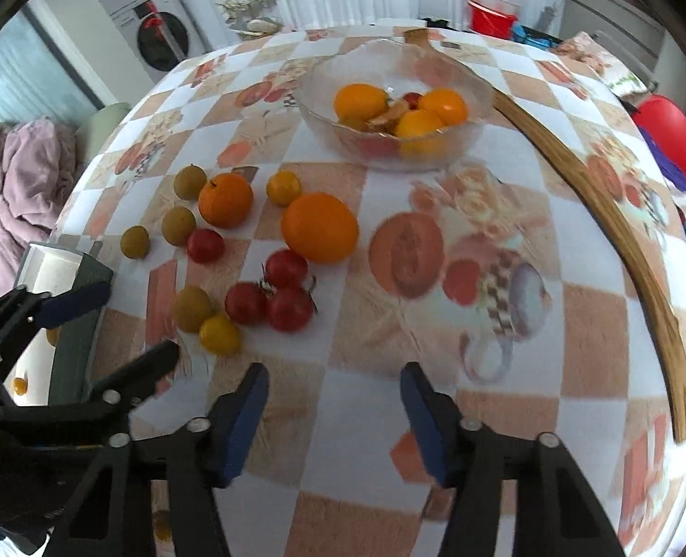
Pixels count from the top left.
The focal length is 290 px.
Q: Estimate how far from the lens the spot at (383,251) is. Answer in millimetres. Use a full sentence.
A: The spot at (383,251) has a depth from the camera of 155 mm.
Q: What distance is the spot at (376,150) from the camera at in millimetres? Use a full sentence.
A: The camera's distance to the spot at (376,150) comes out to 147 mm.
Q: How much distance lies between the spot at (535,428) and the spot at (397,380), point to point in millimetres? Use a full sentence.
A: The Euclidean distance from the spot at (535,428) to the spot at (397,380) measures 81 mm.
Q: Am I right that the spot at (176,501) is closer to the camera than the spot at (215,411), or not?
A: Yes.
